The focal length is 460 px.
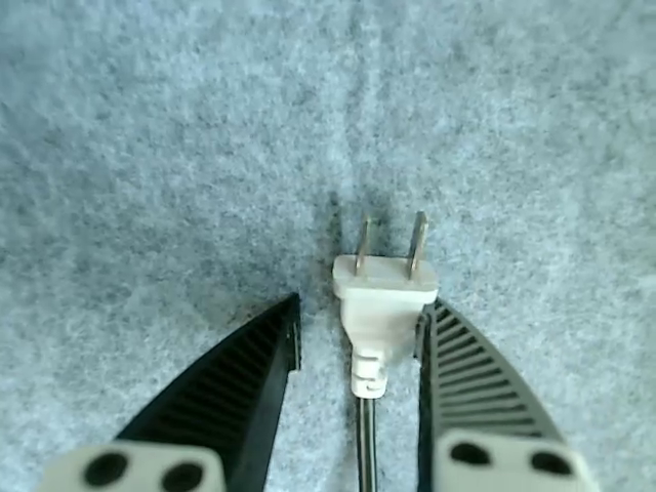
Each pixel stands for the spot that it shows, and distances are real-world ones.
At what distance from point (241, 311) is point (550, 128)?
0.07m

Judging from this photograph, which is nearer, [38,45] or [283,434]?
[38,45]

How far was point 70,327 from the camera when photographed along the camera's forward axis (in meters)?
0.10

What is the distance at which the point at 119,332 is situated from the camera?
105 mm

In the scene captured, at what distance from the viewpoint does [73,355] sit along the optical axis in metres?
0.11

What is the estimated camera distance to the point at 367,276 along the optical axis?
99 mm

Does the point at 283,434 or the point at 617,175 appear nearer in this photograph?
the point at 617,175

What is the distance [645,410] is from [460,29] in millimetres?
107

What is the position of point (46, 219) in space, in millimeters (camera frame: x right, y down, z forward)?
(-57, -5, 94)

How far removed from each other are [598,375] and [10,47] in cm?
14.3

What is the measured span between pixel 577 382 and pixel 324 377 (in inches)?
2.47

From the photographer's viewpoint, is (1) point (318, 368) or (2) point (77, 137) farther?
(1) point (318, 368)

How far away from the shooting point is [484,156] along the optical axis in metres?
0.09

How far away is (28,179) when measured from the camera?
90mm

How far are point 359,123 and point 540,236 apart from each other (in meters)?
0.05

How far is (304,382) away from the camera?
0.11 meters

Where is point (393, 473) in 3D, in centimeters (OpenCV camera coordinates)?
(1.8, 6.1, 12.6)

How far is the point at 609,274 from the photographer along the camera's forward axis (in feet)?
0.34

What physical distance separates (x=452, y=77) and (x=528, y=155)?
2.2 cm

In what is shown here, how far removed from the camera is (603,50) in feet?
0.28

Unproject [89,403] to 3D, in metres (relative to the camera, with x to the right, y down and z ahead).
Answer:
(-0.057, 0.038, 0.112)
